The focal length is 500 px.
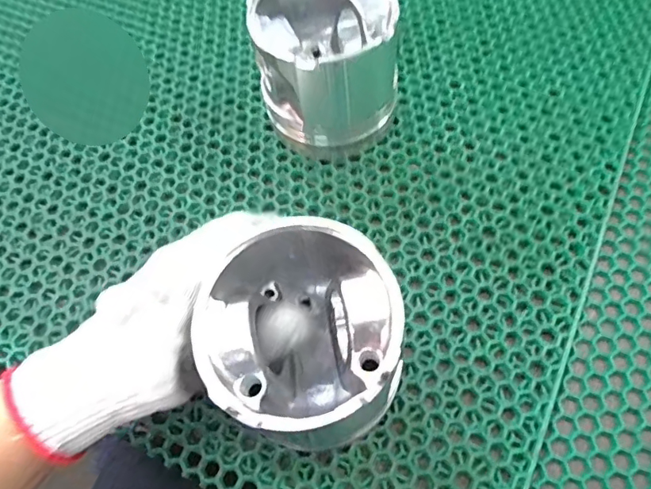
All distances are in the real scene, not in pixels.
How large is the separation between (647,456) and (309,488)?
0.179 meters

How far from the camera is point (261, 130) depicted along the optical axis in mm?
380

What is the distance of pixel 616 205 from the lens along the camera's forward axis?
0.326 metres

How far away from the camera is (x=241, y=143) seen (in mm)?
376

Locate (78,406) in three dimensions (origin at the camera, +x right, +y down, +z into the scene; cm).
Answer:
(-10.8, 7.1, 22.2)

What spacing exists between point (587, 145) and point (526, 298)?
129 mm

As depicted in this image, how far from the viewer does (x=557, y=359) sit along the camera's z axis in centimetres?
28.1

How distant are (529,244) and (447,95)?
0.136m

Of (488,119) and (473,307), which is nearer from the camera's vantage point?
(473,307)

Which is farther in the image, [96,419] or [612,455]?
[612,455]

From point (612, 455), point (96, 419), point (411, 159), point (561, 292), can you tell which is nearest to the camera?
point (96, 419)

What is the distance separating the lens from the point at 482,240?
12.60 inches

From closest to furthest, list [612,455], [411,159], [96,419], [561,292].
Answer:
[96,419], [612,455], [561,292], [411,159]

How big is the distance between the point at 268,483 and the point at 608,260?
24.3 cm

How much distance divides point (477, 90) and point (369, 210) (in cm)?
13.4

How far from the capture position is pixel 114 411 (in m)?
0.226

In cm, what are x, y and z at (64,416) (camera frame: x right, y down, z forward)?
(-11.3, 7.5, 22.1)

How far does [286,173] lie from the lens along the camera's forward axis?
36.1 centimetres

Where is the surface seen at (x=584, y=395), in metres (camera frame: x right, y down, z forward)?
(0.145, 0.085, 0.273)

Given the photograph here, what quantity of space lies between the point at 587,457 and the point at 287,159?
26.4cm

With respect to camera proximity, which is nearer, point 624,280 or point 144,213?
point 624,280

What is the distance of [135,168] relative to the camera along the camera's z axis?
37.6 centimetres

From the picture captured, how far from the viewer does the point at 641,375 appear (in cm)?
27.6
